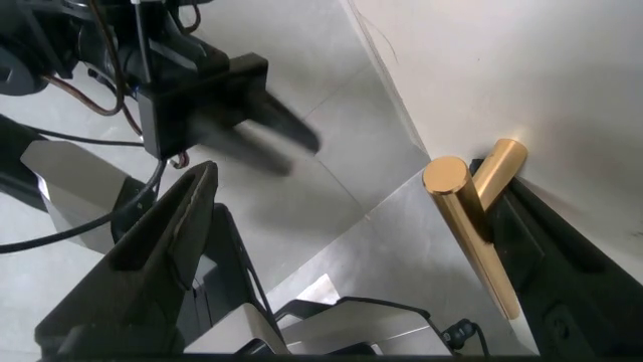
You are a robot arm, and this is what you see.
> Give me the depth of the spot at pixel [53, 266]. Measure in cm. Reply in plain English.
The spot at pixel [53, 266] is at a depth of 64 cm.
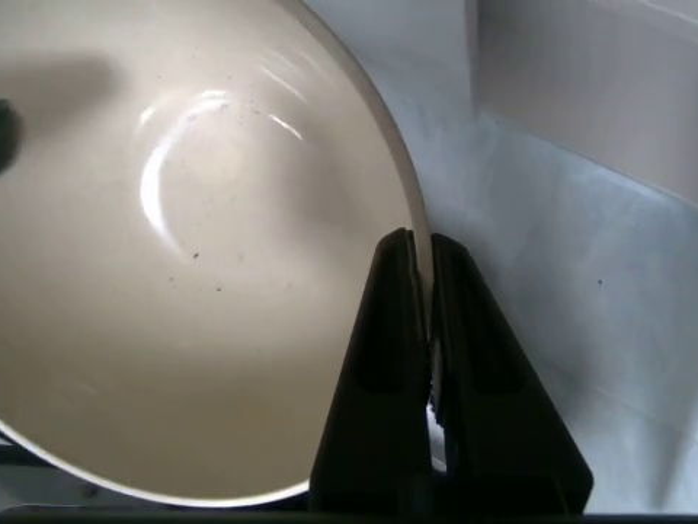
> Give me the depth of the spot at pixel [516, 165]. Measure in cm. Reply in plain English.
The spot at pixel [516, 165] is at a depth of 60 cm.
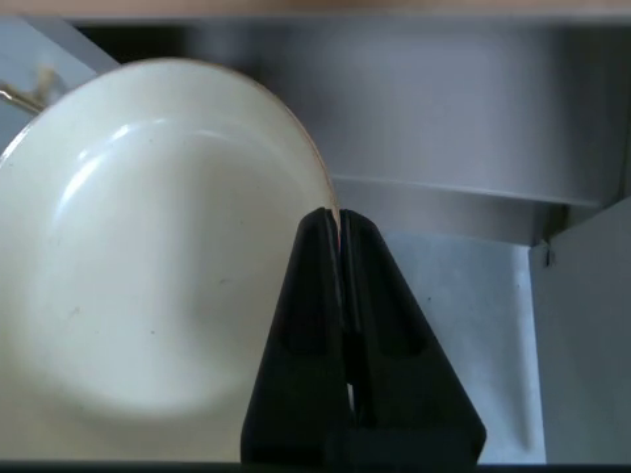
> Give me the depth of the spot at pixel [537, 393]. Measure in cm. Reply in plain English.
The spot at pixel [537, 393] is at a depth of 76 cm.
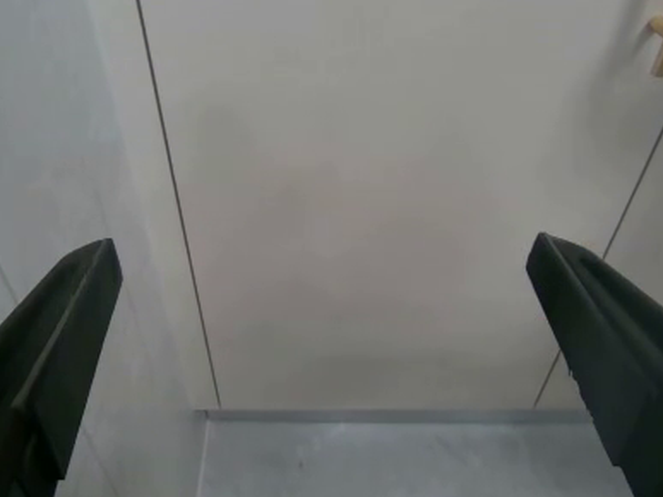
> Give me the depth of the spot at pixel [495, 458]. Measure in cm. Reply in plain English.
The spot at pixel [495, 458] is at a depth of 73 cm.
